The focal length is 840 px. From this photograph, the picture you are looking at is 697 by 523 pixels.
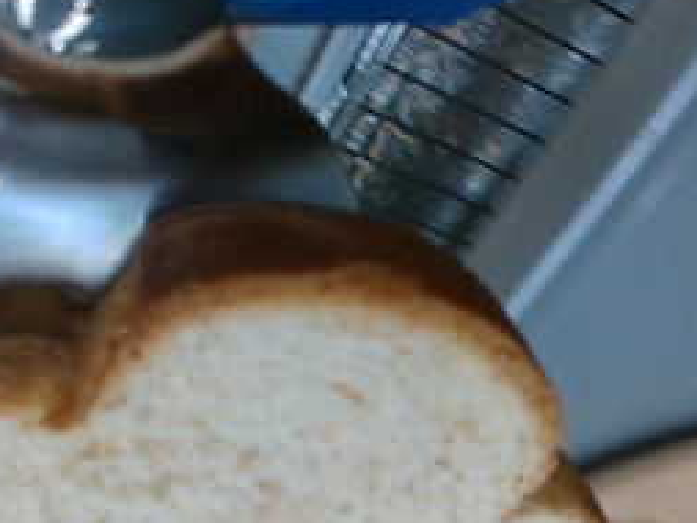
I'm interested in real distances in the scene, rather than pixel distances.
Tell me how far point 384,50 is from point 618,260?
149mm

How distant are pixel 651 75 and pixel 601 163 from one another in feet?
0.077

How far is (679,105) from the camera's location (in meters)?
0.200

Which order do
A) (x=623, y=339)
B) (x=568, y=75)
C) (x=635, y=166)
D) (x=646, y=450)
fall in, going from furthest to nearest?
(x=568, y=75) → (x=646, y=450) → (x=623, y=339) → (x=635, y=166)

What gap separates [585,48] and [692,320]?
0.146 m

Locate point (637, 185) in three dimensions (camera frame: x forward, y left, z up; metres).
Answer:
(0.210, -0.072, 0.019)

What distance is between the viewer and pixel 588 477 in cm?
26.0

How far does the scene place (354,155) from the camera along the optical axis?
35.5 cm

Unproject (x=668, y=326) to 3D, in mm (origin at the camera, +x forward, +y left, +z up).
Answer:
(239, -89, -18)

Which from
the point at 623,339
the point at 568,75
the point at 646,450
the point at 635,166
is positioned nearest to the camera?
the point at 635,166

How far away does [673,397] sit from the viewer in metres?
0.256

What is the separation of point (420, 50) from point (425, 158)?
0.048 meters

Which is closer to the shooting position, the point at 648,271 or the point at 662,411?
the point at 648,271

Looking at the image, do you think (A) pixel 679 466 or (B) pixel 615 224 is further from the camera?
(A) pixel 679 466

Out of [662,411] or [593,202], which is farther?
[662,411]

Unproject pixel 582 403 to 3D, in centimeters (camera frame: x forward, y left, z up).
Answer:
(25.3, -6.9, -4.2)

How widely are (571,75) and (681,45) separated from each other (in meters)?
0.150

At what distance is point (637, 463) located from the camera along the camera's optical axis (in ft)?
0.839

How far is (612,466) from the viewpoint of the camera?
0.261 meters

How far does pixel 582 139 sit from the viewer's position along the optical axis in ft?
0.698

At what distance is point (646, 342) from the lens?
0.792 ft

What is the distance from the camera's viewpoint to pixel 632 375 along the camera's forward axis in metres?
0.249

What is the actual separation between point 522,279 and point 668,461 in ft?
0.247
